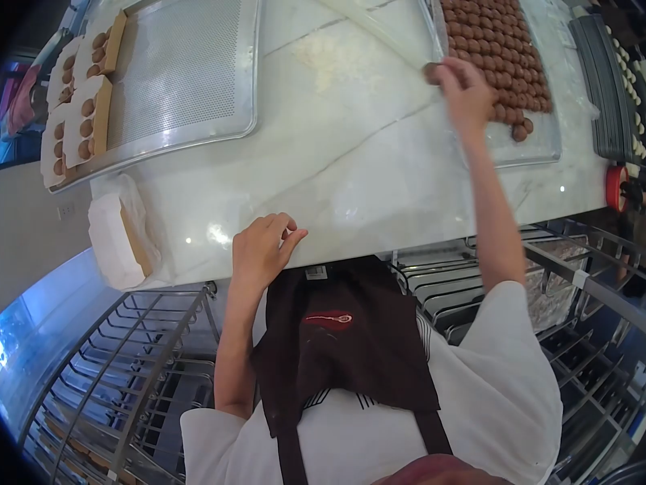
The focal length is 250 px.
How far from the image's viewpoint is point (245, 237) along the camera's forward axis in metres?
0.34

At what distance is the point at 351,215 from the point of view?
0.47 m

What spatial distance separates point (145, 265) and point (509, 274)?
0.63 metres

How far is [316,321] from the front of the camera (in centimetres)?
35.4

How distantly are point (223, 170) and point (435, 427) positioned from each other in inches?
19.66

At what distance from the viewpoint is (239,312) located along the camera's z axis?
32.7cm

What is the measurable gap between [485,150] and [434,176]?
7.05 inches

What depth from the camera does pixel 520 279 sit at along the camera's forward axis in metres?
0.27

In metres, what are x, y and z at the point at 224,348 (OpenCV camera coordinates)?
(-0.154, 0.162, 0.337)

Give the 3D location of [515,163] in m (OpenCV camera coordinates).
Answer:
(0.446, -0.188, 0.430)

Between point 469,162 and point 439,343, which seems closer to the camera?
point 439,343

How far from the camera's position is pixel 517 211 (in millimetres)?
498

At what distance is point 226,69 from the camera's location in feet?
1.07

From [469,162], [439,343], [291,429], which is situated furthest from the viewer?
[469,162]

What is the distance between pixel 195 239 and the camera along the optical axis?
1.491 feet

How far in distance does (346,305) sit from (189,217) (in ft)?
1.13

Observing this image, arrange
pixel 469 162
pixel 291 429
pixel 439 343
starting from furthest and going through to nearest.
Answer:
pixel 469 162 → pixel 439 343 → pixel 291 429

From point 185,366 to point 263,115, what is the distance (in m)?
1.94

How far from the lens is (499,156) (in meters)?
0.42

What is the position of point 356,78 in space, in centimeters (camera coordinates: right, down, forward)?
(5.6, -30.4, 38.6)

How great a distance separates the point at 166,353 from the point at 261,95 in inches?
39.04
